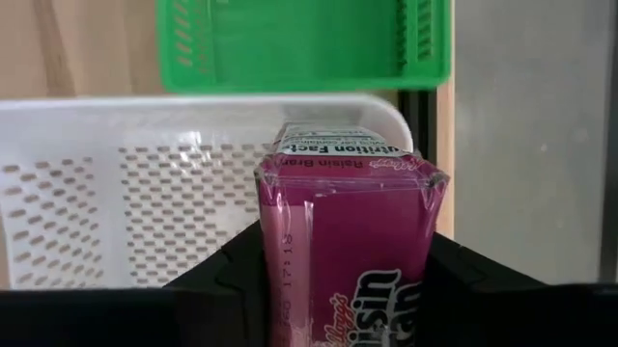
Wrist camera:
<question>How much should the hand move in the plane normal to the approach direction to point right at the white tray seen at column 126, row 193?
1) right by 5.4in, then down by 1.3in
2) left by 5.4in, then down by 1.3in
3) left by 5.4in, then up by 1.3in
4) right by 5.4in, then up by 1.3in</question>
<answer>2) left by 5.4in, then down by 1.3in</answer>
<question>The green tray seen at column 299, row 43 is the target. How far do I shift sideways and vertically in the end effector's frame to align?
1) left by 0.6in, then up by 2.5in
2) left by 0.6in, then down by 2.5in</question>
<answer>1) left by 0.6in, then up by 2.5in</answer>
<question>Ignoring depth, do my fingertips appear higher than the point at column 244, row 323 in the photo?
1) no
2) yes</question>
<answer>2) yes</answer>
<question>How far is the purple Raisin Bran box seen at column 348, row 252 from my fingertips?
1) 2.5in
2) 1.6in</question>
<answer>2) 1.6in</answer>
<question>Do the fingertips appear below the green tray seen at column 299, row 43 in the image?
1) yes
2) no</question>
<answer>1) yes</answer>
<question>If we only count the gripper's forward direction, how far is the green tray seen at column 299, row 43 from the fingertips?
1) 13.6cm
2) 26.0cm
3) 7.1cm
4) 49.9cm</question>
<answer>1) 13.6cm</answer>
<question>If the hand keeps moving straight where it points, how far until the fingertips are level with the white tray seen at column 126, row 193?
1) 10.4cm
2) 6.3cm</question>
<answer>1) 10.4cm</answer>
